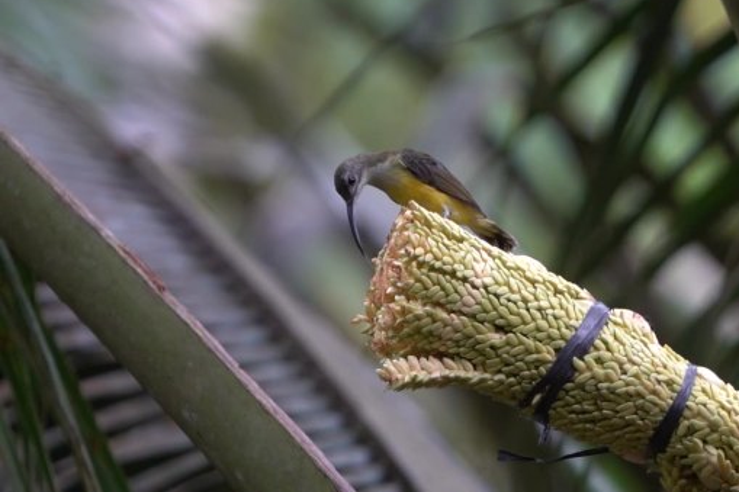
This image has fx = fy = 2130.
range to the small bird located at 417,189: 136 cm
